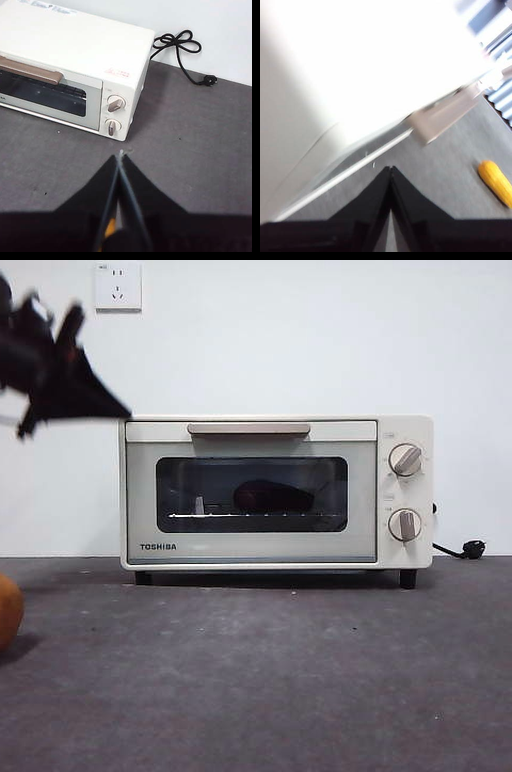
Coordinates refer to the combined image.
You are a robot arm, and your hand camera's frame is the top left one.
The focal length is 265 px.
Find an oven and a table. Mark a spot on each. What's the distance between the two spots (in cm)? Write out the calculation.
Oven: pixel (68, 34), depth ≈ 57.8 cm
Table: pixel (210, 140), depth ≈ 69.3 cm
Gap across the image ≈ 42.3 cm
Depth gap = 69.3 − 57.8 = 11.5 cm
Straight-line distance = √(gap across the image² + depth gap²) = √(42.3² + 11.5²) = 43.8 cm
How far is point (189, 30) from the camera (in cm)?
78.3
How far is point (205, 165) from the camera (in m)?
0.640
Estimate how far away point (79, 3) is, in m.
0.818
